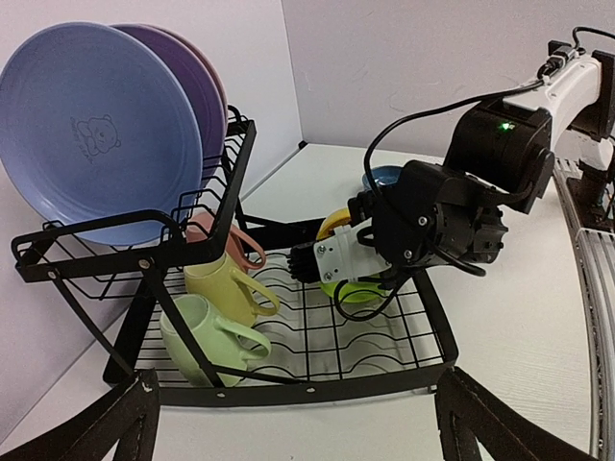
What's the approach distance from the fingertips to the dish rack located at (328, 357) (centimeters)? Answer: Around 21.4 cm to go.
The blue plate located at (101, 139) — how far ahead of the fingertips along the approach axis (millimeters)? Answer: Looks like 179 mm.
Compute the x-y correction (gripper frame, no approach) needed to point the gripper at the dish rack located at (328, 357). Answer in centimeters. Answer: To center the dish rack located at (328, 357) on the tool axis, the gripper moves 3.7 cm to the right and 22.3 cm down.
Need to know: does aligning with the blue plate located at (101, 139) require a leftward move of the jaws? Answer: Yes
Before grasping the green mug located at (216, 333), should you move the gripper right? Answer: No
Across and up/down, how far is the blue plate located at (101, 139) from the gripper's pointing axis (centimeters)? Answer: It's 16.4 cm to the left and 5.2 cm up in the gripper's frame.
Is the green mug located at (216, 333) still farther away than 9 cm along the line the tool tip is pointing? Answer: Yes
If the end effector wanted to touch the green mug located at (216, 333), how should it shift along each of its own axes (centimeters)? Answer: The TCP reaches the green mug located at (216, 333) after a tool-frame translation of 8.3 cm to the left, 14.8 cm down and 17.7 cm forward.
